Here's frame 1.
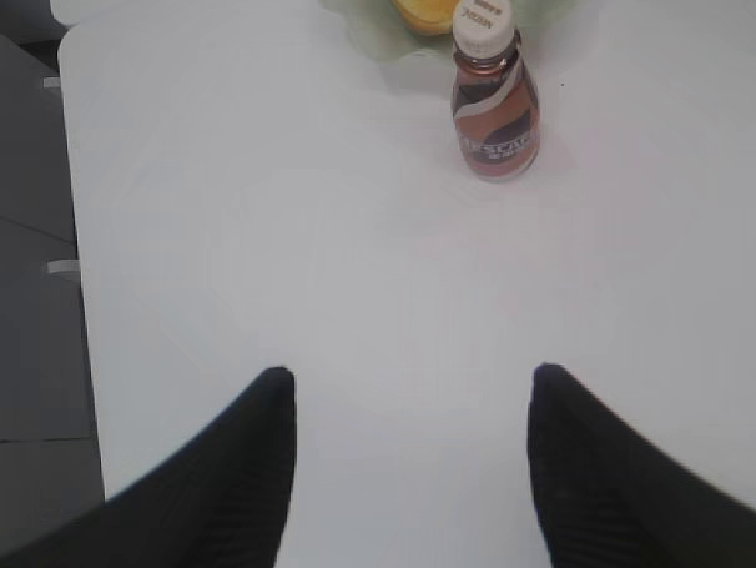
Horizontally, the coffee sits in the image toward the right.
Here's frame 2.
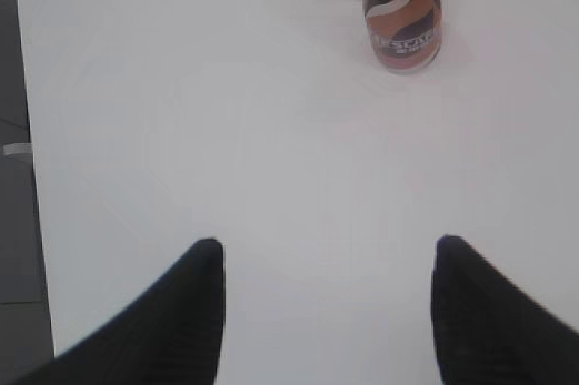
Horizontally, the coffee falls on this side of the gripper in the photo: right
